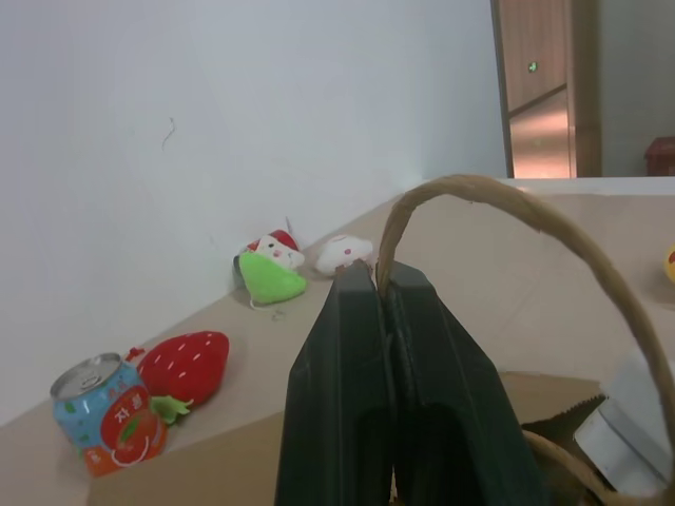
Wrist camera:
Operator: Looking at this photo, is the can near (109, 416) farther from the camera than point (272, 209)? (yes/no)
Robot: no
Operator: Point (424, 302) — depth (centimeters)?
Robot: 7.2 centimeters
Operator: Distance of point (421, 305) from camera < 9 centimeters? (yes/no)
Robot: yes
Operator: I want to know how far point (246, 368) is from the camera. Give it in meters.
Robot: 0.441 meters
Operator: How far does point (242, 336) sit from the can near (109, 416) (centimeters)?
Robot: 19.6 centimeters
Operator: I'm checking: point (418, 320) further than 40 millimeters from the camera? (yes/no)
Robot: yes
